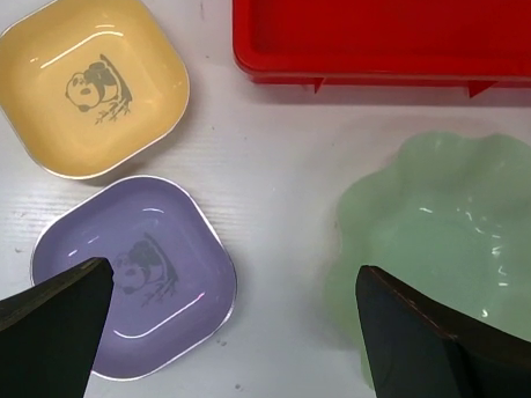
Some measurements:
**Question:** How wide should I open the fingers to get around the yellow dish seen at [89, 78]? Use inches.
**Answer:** 5.6 in

